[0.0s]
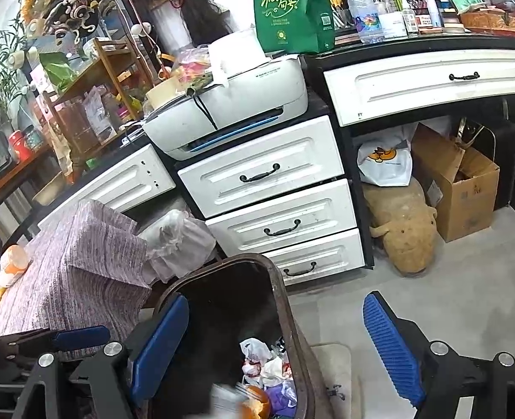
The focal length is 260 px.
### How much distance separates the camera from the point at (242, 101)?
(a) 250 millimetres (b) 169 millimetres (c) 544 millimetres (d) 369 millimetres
c

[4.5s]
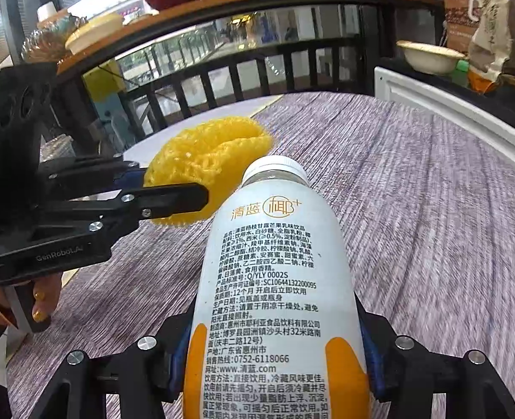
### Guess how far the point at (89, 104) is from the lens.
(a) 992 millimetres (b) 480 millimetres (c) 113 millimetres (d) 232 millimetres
a

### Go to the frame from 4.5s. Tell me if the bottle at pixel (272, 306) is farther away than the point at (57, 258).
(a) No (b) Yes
a

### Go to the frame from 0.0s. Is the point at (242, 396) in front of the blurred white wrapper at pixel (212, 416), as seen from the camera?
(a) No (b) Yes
a

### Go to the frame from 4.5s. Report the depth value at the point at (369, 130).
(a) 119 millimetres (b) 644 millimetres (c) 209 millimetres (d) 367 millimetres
d

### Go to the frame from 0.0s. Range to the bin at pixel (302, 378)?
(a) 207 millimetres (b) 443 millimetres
a

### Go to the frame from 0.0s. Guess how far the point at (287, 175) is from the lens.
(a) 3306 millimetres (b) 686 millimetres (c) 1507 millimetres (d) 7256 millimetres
b

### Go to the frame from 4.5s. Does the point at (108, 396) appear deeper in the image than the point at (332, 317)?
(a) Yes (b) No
a

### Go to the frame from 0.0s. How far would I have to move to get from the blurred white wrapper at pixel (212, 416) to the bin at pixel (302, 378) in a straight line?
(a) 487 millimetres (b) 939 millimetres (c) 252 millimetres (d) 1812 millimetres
c

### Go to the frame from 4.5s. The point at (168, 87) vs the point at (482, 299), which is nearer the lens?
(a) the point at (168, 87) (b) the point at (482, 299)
b

